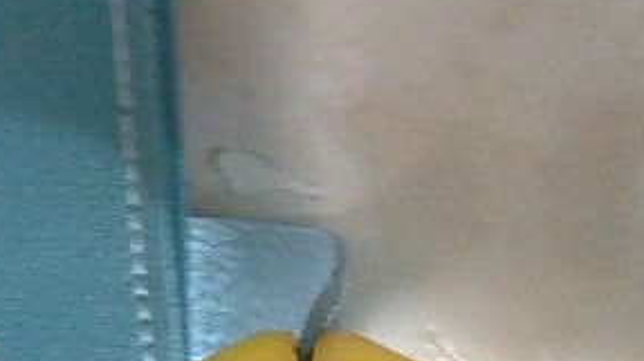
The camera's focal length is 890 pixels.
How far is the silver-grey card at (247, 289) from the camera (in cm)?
12.8
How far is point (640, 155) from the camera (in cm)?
11.1
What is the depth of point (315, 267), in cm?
12.3
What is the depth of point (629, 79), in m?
0.110
